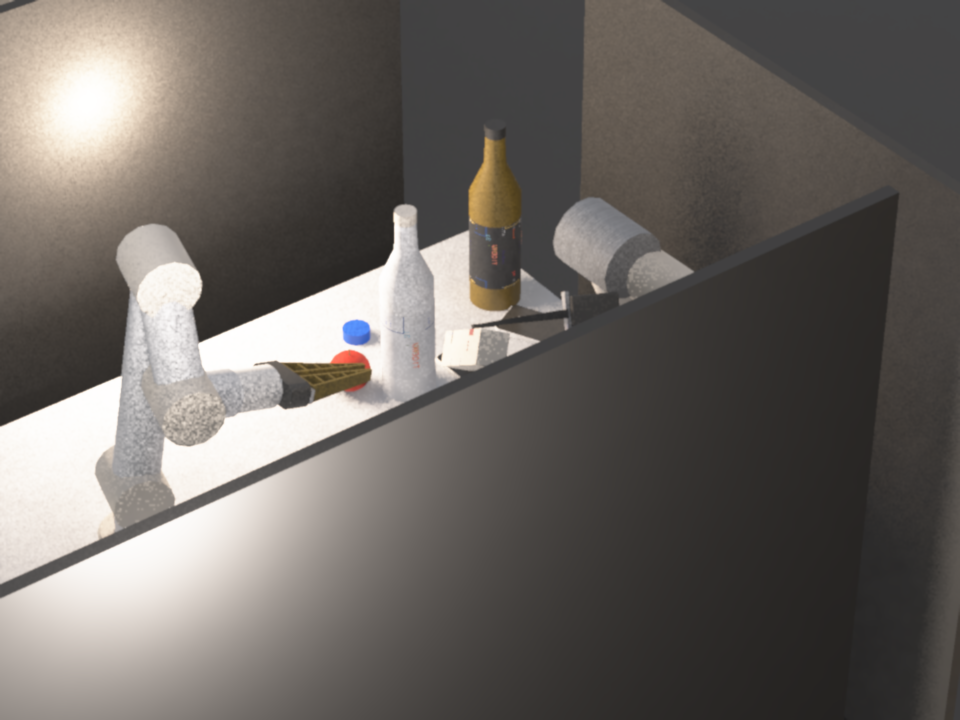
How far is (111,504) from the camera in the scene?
3.69 metres

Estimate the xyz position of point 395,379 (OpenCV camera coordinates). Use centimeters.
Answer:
(-11.8, 2.7, 401.6)

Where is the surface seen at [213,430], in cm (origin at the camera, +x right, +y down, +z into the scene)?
(-33.1, 8.8, 356.1)

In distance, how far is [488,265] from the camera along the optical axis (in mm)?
4156

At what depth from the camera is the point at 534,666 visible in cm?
352.5

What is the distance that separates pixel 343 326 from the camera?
4.15 m

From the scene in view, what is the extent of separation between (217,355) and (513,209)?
475mm

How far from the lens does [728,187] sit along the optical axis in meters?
4.16

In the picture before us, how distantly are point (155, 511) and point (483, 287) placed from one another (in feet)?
2.32

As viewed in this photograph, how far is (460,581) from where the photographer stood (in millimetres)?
3352

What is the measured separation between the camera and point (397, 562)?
3.26m

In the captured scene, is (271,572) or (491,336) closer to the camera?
(271,572)

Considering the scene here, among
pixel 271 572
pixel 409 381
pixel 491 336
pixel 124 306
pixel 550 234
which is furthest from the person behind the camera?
pixel 550 234

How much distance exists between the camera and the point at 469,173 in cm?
562.7

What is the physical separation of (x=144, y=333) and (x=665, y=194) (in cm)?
104.2

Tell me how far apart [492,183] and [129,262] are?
0.73 m

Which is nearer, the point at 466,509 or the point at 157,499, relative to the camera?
the point at 466,509
